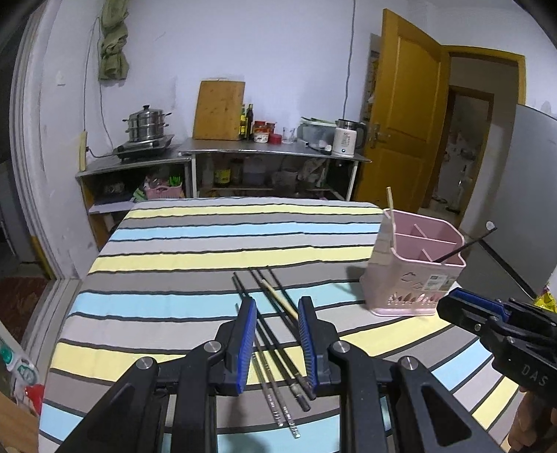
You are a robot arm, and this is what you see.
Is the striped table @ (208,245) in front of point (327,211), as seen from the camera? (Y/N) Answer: Y
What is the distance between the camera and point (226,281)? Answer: about 35.3 centimeters
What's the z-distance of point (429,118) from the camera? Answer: about 142.9 centimeters
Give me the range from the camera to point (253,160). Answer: about 155.1 centimeters
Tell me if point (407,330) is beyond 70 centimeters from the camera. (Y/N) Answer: N
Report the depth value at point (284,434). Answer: about 15.8 centimeters
